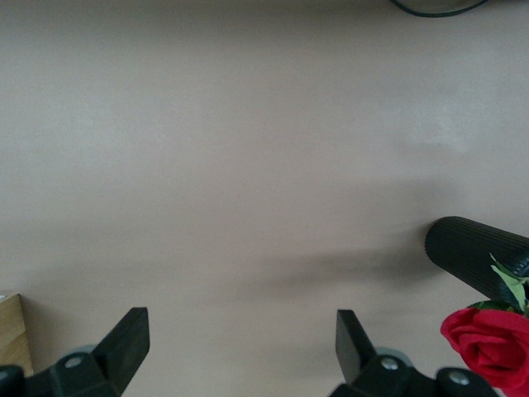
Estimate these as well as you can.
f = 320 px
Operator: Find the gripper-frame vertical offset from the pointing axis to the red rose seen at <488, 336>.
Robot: Move the gripper 4.5 cm down.
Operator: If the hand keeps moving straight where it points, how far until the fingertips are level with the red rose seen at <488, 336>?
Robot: Around 5.6 cm to go.
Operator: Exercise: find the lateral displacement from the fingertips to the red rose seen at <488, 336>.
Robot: Roughly 17.0 cm to the right.
